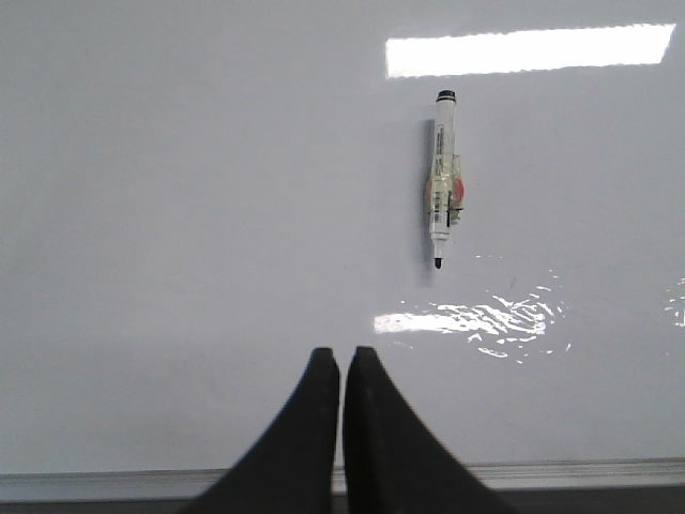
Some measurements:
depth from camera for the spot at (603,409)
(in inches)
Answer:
About 15.4 in
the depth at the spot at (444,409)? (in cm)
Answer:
About 39.0 cm
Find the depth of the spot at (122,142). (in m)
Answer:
About 0.428 m
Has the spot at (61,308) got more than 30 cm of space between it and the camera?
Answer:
Yes
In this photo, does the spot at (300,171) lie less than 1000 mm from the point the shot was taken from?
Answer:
Yes
